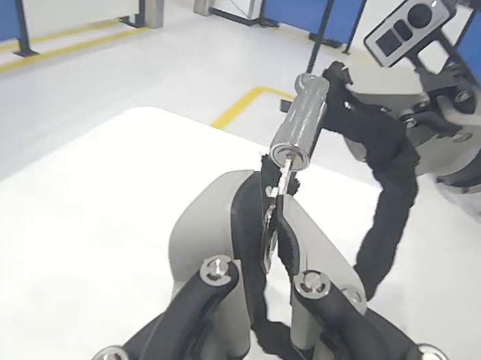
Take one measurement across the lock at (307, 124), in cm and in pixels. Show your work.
Actual size ≈ 1.6 cm
Edge pixels: (285, 117), (320, 129)
Size in the image = √((320 - 285)² + (129 - 117)²) = 37 px
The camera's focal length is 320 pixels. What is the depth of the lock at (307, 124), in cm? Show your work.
Depth = focal length × actual size / size in the image = 320 × 1.6 / 37 = 13.8 cm
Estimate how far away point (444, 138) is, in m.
0.201
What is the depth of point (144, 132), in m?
0.625
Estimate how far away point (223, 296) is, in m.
0.086
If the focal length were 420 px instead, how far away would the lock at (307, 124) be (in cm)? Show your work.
Depth = focal length × actual size / size in the image = 420 × 1.6 / 37 = 18.2 cm
